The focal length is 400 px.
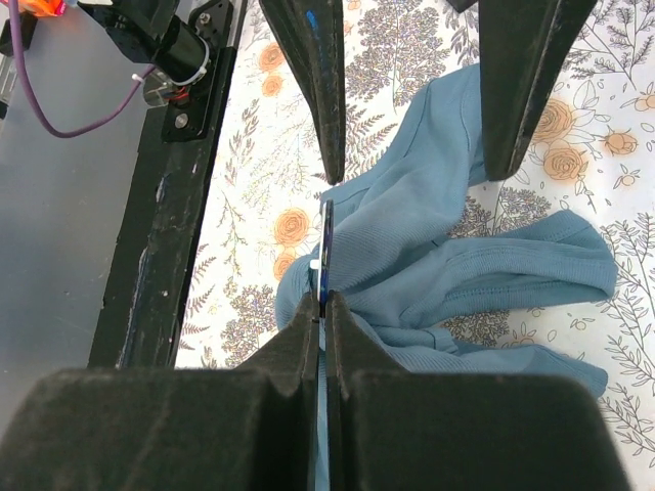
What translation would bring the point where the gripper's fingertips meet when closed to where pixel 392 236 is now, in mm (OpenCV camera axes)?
(40, -27, 89)

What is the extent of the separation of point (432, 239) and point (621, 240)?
136mm

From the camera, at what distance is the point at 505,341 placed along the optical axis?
0.293m

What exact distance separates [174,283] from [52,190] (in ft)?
1.015

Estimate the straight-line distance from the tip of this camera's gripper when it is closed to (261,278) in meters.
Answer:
0.254

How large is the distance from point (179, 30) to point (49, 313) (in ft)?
1.287

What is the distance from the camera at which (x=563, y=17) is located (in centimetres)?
10.6

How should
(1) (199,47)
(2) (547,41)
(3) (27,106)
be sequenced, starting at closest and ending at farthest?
(2) (547,41)
(1) (199,47)
(3) (27,106)

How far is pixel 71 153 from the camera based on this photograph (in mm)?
595

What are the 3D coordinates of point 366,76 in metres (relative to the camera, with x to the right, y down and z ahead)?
(0.039, -0.175, 0.403)

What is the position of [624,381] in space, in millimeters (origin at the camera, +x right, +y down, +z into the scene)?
(193, 85, 259)

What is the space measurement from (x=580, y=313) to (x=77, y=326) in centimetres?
53.2

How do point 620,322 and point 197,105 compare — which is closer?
point 620,322

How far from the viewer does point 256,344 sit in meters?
0.379

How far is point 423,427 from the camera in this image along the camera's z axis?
0.031 m

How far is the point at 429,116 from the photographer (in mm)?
345

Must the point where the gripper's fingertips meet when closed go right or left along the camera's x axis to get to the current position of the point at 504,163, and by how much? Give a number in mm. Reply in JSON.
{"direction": "right", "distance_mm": 60}

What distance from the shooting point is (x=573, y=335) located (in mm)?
276

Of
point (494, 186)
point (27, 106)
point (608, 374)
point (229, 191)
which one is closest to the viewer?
point (608, 374)

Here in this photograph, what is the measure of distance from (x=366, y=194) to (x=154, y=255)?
10.57 inches

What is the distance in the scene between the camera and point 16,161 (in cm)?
65.9

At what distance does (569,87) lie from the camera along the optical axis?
12.58 inches

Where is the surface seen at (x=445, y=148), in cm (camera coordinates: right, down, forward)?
(9.2, -7.9, 31.4)

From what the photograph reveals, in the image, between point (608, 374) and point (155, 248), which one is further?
point (155, 248)

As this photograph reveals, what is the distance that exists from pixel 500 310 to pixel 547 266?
48 mm

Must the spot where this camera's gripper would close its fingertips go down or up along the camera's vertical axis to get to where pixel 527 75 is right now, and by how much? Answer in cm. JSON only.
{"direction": "up", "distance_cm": 7.0}

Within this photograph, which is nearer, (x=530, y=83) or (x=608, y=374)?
(x=530, y=83)
